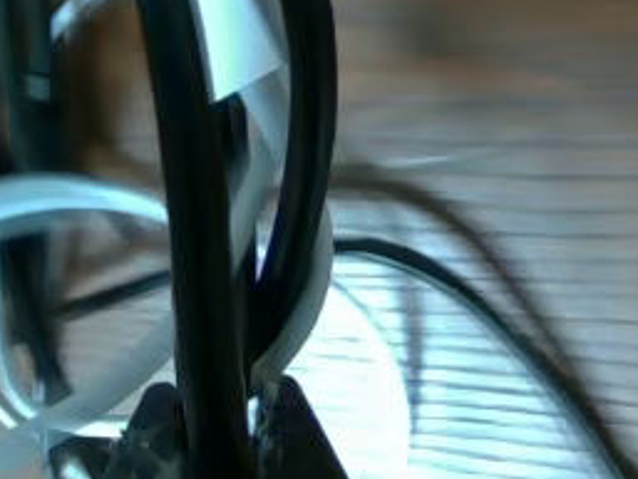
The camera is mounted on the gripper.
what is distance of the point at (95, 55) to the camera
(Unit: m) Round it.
0.16 m
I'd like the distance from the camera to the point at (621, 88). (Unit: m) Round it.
0.14 m
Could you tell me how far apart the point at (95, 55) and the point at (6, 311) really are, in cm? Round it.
7 cm
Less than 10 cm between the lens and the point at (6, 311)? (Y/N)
N
